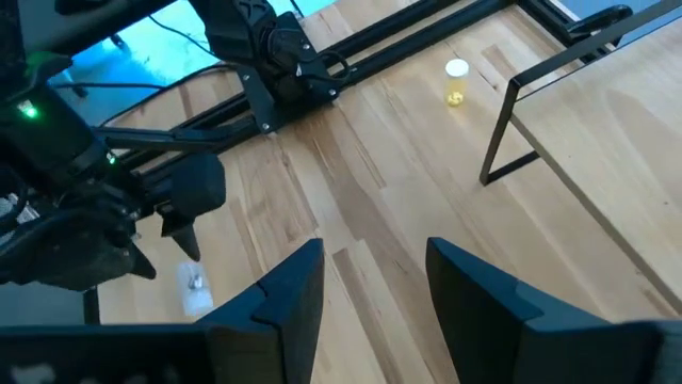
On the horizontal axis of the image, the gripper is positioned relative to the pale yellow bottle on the left.
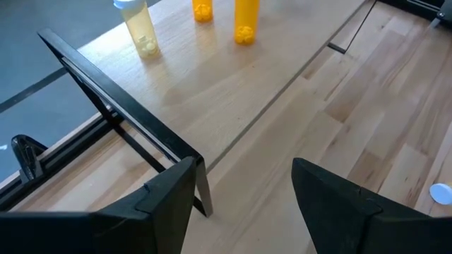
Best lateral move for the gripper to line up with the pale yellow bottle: left.
